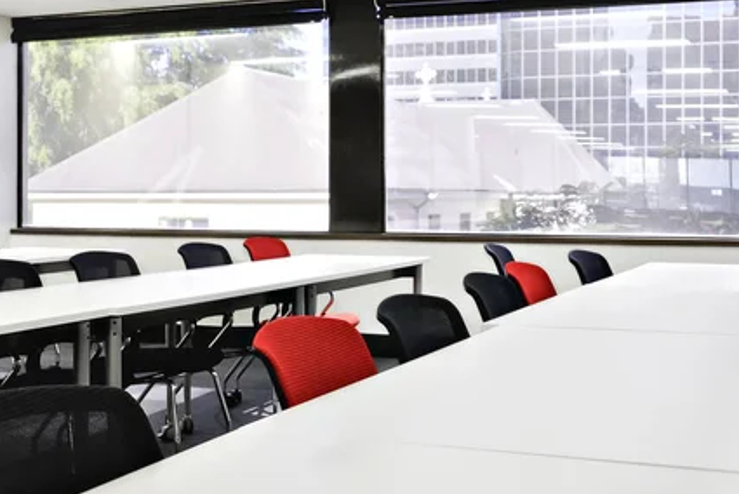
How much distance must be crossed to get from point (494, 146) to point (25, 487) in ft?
19.9

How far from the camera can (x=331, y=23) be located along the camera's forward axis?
7.48m

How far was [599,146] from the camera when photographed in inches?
278

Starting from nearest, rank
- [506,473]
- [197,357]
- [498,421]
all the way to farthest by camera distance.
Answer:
[506,473] < [498,421] < [197,357]

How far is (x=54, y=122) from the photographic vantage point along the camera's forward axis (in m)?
8.63

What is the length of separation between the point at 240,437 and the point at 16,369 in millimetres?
3132

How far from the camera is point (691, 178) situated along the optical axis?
684cm

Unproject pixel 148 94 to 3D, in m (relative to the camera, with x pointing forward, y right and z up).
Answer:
(8.28, -1.88, 1.29)

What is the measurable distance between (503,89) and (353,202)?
1406mm

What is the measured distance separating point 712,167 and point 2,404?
6.05 meters

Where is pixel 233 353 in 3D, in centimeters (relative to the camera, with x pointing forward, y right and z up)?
(502, -69, -55)

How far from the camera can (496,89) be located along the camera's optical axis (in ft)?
24.0

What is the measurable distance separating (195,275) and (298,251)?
8.65 ft

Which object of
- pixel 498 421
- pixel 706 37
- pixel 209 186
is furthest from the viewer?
pixel 209 186

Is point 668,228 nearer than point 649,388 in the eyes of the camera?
No

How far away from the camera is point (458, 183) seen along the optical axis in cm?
741

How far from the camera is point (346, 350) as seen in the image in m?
2.63

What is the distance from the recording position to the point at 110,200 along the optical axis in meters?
8.43

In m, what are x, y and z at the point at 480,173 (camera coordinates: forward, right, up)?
(7.37, 0.83, 0.55)

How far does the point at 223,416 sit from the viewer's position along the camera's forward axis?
17.3ft

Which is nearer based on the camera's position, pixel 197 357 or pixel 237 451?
pixel 237 451

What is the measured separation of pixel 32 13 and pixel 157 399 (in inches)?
159

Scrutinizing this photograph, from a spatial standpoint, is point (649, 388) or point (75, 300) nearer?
point (649, 388)
